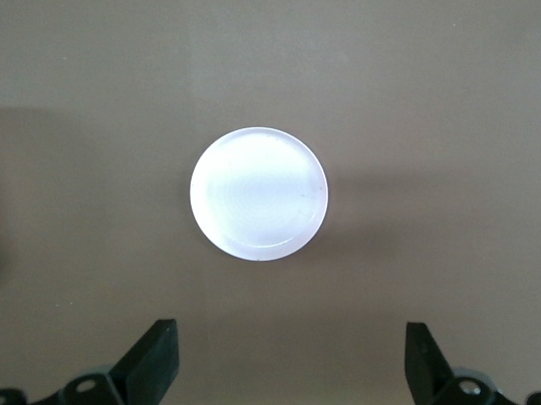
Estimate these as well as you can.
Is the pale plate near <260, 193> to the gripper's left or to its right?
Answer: Left
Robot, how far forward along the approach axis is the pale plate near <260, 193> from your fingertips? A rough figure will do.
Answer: Around 38 centimeters
